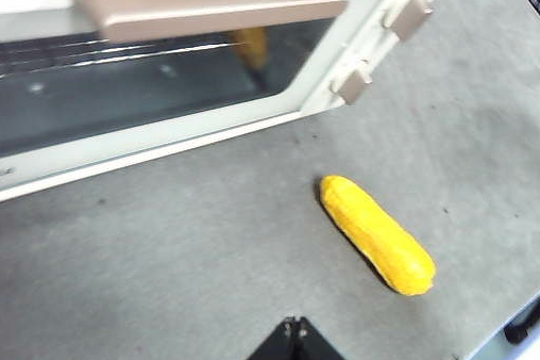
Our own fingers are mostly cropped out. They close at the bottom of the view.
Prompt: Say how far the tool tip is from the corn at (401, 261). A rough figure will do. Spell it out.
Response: thirty-one centimetres

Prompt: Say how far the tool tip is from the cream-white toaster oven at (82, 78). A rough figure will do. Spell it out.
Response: thirty centimetres

